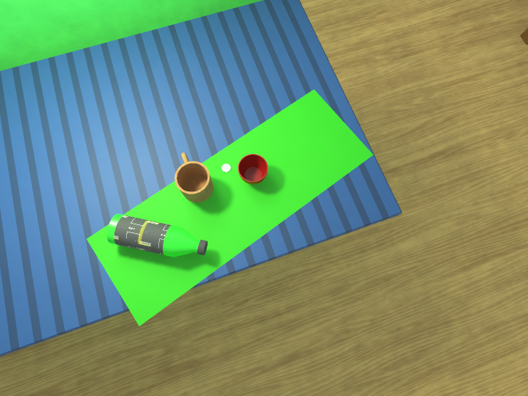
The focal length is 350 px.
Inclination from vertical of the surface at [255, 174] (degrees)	90°
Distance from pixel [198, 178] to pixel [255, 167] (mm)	133 millimetres
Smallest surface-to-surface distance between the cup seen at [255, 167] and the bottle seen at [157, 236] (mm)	151 millimetres
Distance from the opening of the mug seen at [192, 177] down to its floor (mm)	61 millimetres
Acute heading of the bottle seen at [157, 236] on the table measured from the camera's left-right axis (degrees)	12°
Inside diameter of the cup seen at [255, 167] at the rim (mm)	62 millimetres
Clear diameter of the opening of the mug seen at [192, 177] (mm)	64 millimetres
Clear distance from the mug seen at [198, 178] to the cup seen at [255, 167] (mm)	60 millimetres
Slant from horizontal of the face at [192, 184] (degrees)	0°
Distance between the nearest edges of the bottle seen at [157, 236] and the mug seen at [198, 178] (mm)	66 millimetres
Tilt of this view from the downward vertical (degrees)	17°
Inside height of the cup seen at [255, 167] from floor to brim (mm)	43 millimetres
